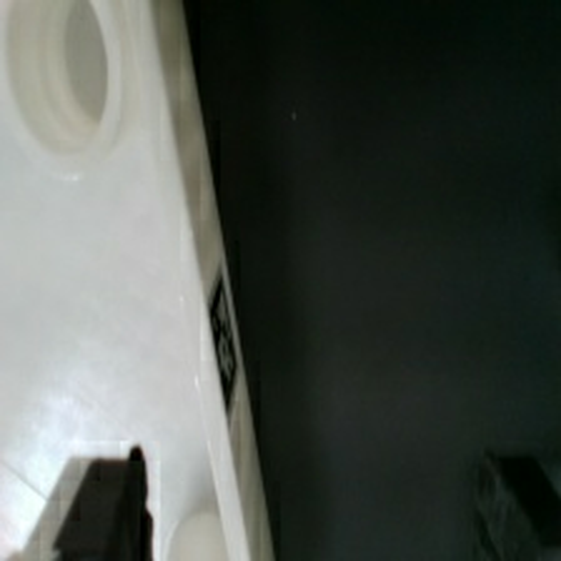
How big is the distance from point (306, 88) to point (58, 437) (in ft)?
0.390

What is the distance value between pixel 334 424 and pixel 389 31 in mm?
81

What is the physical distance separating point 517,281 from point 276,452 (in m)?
0.094

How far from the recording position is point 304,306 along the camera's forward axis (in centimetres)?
14.2

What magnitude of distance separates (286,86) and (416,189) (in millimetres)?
48

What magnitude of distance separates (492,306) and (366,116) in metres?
0.061

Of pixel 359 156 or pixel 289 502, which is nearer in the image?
pixel 359 156

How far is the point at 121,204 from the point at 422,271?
105mm

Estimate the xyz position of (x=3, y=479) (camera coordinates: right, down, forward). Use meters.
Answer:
(-0.111, 0.045, 0.156)

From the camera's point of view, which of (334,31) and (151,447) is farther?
(151,447)

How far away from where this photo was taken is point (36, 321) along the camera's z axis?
5.65 inches

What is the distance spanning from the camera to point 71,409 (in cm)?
15.0

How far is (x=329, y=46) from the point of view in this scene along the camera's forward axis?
12.6 cm

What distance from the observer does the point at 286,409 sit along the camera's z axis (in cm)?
15.0

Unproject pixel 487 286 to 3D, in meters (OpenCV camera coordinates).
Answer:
(0.072, 0.002, 0.141)

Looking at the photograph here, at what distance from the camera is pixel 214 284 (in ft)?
0.406

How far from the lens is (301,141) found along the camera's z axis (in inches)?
5.17

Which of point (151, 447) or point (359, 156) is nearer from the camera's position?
point (359, 156)

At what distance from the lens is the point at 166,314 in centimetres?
14.3

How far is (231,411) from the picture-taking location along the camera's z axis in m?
0.127

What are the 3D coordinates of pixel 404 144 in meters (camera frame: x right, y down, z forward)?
(0.040, -0.025, 0.131)
